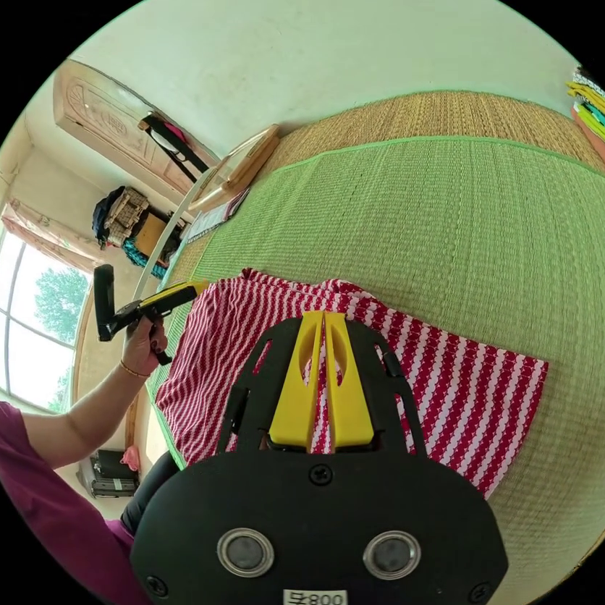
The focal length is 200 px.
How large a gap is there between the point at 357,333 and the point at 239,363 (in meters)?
0.233

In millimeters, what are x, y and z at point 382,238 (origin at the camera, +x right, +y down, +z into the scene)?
(99, -82, 238)

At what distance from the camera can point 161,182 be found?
4.756ft

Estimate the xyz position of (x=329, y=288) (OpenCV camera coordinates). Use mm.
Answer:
(30, -16, 225)

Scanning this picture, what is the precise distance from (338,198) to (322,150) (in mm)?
226

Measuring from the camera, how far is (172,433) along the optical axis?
32.9cm

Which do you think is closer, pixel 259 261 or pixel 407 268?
pixel 407 268

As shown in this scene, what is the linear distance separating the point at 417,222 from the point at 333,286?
136 millimetres

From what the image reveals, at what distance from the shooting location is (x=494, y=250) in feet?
0.491

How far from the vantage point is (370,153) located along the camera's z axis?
32.1 centimetres

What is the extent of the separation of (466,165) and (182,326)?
0.686 meters

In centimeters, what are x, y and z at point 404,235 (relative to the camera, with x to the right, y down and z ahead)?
(12.2, -8.4, 22.2)

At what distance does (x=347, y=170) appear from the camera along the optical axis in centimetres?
33.7

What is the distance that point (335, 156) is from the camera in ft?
1.242

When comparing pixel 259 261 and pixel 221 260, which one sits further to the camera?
pixel 221 260

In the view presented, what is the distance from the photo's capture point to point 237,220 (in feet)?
1.758

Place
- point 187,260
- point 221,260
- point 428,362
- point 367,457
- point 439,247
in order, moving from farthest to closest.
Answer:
point 187,260
point 221,260
point 439,247
point 428,362
point 367,457

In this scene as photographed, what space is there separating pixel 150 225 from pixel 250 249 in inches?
86.58

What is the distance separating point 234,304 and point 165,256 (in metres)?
2.263

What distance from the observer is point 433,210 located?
0.685ft

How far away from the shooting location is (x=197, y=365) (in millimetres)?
354

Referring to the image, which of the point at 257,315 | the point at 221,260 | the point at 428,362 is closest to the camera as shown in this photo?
the point at 428,362

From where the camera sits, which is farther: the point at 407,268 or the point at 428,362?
the point at 407,268
